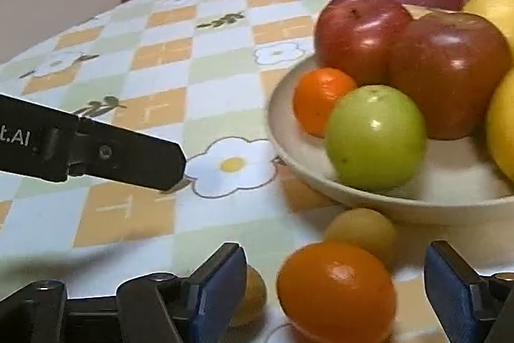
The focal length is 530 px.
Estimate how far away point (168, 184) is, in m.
0.19
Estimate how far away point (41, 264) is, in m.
0.23
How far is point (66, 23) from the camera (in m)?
1.17
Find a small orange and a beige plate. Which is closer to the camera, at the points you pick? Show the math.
Small orange: at (336, 293), depth ~ 15.5 cm
Beige plate: at (457, 188), depth ~ 23.5 cm
Compare the depths: 15.5 < 23.5
Closer: small orange
